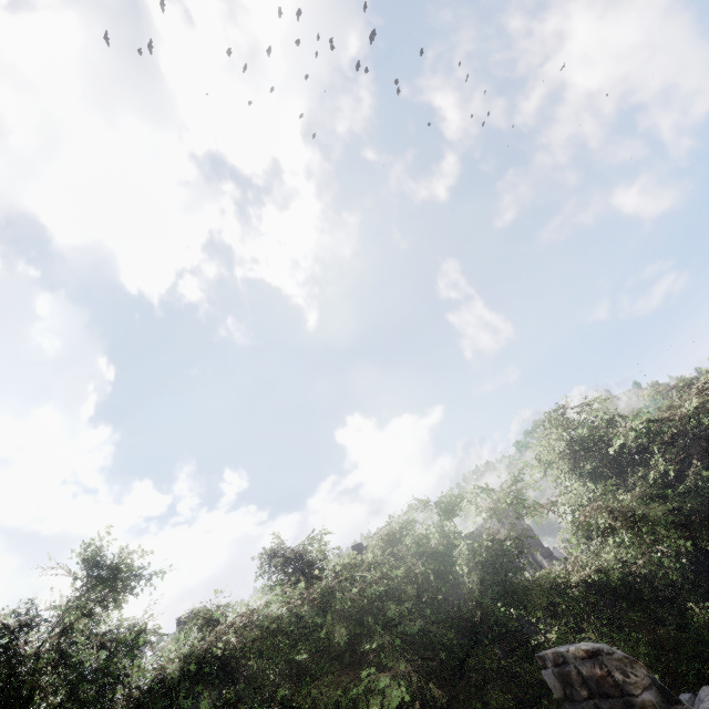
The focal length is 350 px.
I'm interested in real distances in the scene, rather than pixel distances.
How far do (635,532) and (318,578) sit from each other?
8.86m

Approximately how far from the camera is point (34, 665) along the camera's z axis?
5410 mm

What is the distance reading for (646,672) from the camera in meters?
4.11

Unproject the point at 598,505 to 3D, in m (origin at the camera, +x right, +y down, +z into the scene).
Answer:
(6.97, 4.32, 10.12)

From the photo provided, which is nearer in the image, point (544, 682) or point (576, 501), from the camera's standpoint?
point (544, 682)

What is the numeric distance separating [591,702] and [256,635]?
5.14m

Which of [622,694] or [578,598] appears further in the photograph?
[578,598]

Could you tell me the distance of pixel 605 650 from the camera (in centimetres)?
420

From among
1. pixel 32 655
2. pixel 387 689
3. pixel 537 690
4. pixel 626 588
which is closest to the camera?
pixel 387 689

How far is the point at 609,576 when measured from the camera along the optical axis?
1166 centimetres

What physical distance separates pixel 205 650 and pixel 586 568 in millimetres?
11331

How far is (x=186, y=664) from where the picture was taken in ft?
20.6

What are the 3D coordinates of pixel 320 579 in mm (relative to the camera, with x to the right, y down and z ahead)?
(-1057, 7050, 11086)

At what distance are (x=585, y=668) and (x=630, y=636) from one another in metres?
8.63

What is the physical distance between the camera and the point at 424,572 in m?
10.4

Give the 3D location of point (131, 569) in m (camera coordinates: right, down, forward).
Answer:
(-4.17, 4.02, 6.62)

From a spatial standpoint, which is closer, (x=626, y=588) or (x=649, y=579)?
(x=649, y=579)

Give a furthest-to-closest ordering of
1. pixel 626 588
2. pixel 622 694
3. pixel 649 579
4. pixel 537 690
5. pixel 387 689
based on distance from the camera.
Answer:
1. pixel 626 588
2. pixel 649 579
3. pixel 537 690
4. pixel 387 689
5. pixel 622 694

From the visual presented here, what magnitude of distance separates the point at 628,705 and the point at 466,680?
4.12m

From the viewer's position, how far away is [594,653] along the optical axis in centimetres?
431

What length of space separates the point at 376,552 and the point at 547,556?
51.2ft

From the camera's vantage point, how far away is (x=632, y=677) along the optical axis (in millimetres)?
4027

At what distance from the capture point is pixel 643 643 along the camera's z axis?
30.1 ft
